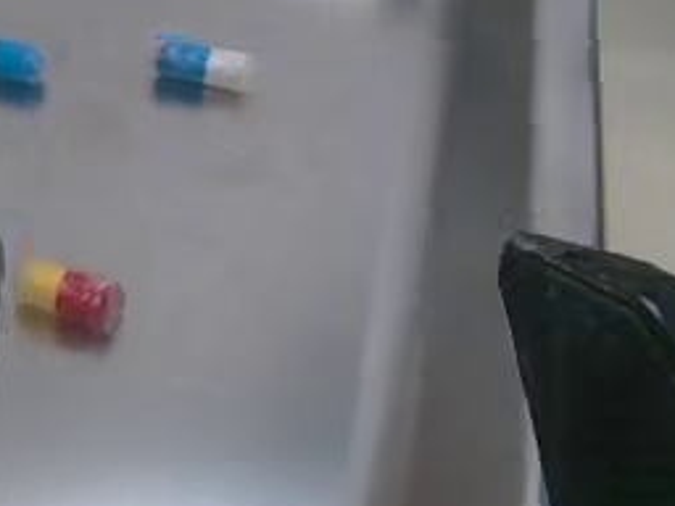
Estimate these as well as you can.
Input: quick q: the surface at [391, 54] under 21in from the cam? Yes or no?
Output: Yes
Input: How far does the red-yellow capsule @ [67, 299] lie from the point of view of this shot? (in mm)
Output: About 163mm
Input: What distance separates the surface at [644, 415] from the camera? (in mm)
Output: About 80mm
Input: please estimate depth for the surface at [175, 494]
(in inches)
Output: About 6.0in
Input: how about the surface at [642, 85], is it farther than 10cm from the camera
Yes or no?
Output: Yes
